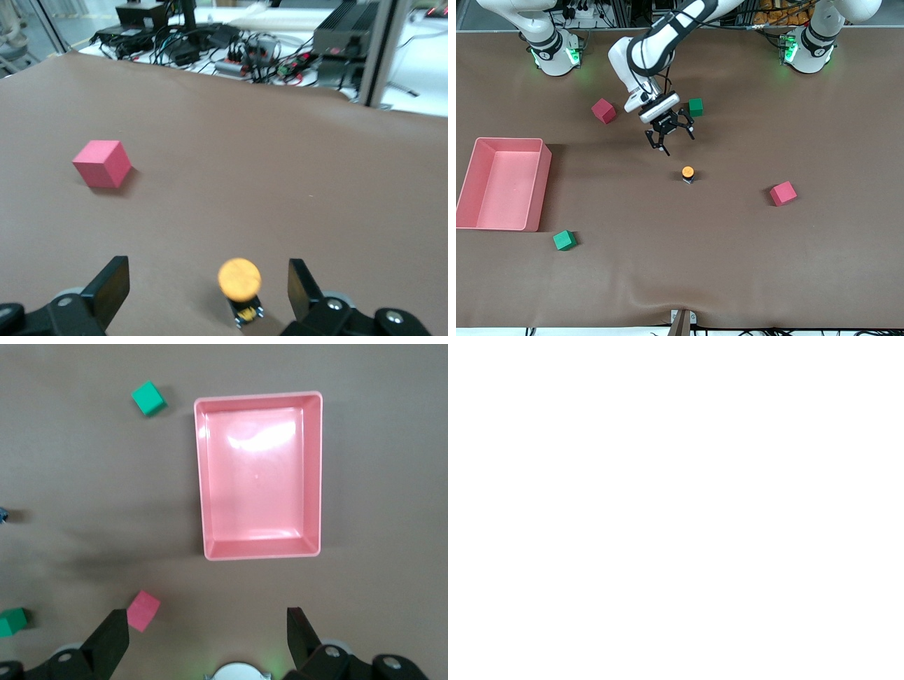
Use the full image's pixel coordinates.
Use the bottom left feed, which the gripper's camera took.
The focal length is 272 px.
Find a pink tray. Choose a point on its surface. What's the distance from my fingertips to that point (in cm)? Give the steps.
Where the fingertips would meet: at (207, 611), depth ≈ 16.4 cm
Pink tray: at (203, 484), depth ≈ 57.4 cm
Forward = object depth - fingertip depth = 57.4 - 16.4 = 41.0 cm
Right of the fingertips ≈ -3.6 cm
Down from the fingertips ≈ -12.1 cm
Distance = √(forward² + right² + down²) = √(41.0² + (-3.6)² + (-12.1)²) = 42.9 cm
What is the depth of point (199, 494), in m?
0.64
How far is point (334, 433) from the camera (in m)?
0.60
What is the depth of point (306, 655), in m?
0.12
